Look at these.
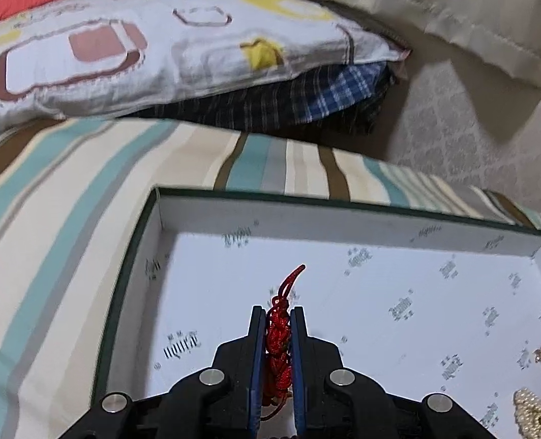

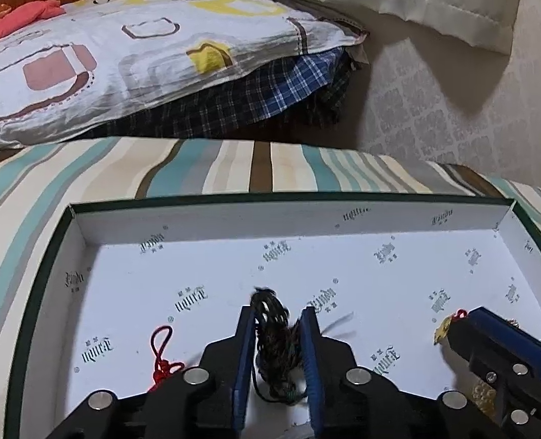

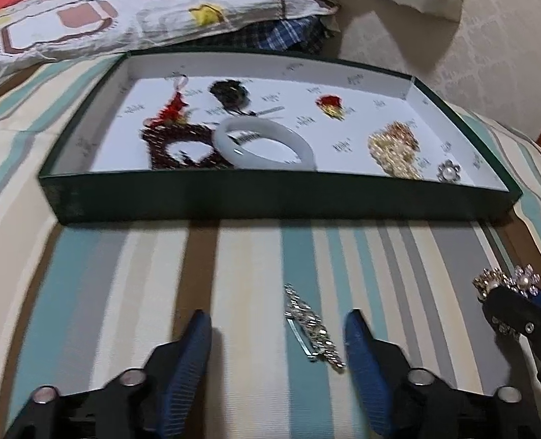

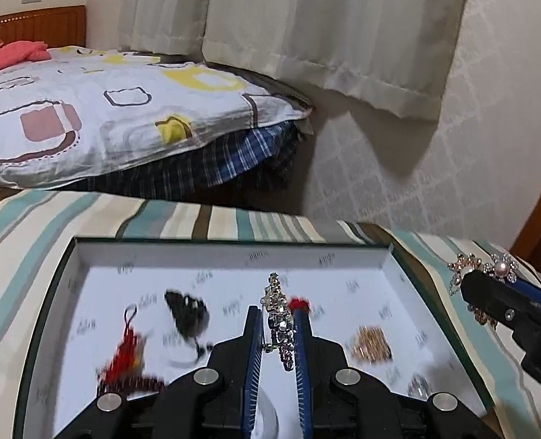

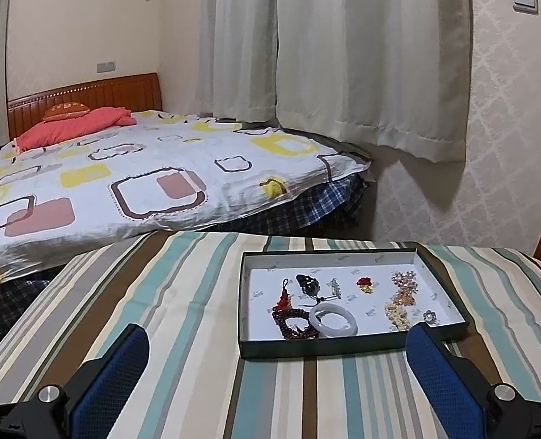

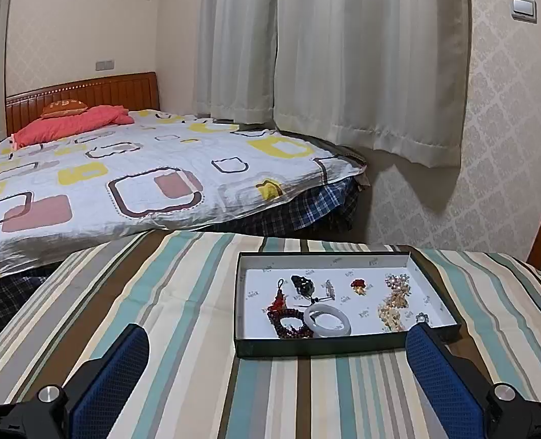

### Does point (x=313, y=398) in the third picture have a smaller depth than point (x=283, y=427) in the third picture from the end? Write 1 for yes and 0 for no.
1

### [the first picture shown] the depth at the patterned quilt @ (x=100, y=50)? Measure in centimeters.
about 39.0 centimetres

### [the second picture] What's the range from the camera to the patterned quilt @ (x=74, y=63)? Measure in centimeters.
about 41.1 centimetres

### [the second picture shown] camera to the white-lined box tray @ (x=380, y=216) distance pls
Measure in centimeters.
about 19.7 centimetres

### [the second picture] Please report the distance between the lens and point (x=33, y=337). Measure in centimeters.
about 10.7 centimetres

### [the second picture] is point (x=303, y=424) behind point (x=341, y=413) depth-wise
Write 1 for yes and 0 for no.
1

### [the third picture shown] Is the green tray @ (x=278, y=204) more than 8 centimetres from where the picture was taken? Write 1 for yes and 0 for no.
1

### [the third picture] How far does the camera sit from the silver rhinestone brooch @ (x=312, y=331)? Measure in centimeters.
about 13.1 centimetres

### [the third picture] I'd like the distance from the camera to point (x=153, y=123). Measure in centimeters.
about 20.3 centimetres

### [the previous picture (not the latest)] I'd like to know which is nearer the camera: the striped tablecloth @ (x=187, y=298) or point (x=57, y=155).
the striped tablecloth @ (x=187, y=298)

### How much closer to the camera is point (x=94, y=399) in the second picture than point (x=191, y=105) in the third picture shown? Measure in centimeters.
19.3 centimetres

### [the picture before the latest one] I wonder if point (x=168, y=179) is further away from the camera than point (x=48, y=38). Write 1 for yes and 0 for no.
0

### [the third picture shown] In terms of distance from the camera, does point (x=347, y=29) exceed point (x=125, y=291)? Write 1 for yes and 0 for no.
1

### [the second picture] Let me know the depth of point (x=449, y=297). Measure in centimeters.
about 17.3 centimetres

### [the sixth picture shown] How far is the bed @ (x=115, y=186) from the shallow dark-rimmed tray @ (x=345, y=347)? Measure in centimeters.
about 73.3 centimetres

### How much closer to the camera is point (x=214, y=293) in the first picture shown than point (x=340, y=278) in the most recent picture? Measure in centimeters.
37.9 centimetres

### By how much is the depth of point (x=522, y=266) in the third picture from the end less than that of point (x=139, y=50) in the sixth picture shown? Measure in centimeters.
191.6 centimetres

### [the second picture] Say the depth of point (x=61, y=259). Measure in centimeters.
about 14.5 centimetres

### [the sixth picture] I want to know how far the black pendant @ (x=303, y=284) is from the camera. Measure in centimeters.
about 50.5 centimetres

